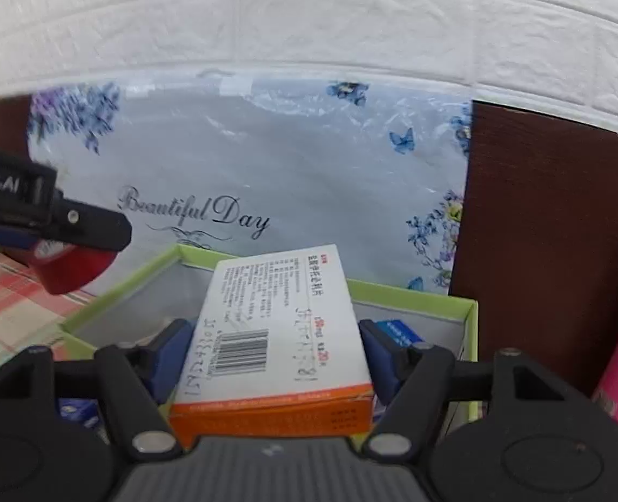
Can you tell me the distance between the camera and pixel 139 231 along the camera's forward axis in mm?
390

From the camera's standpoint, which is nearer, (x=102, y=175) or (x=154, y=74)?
(x=154, y=74)

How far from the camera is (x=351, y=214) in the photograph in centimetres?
31.5

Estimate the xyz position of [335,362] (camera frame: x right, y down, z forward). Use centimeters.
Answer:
(0.8, 3.3, 11.5)

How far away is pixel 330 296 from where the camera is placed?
0.473 feet

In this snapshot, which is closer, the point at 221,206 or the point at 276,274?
the point at 276,274

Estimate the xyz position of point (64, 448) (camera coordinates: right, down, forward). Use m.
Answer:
(-0.037, 0.032, 0.049)

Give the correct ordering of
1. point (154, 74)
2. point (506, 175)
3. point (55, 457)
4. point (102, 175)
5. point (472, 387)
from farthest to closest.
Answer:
point (102, 175), point (154, 74), point (506, 175), point (472, 387), point (55, 457)

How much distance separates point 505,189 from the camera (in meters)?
0.272

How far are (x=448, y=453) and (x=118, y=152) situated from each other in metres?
0.397

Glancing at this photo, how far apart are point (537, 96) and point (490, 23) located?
0.217ft

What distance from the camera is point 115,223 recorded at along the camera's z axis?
6.24 inches

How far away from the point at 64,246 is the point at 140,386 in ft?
0.376

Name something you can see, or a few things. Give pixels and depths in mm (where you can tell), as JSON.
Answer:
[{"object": "blue packet", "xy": [400, 333]}, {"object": "green box", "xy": [410, 301], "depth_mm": 315}]

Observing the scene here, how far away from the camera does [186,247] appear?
0.375 meters

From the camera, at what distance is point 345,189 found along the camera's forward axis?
30.9cm

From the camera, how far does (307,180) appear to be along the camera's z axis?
1.035ft

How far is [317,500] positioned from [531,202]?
11.19 inches
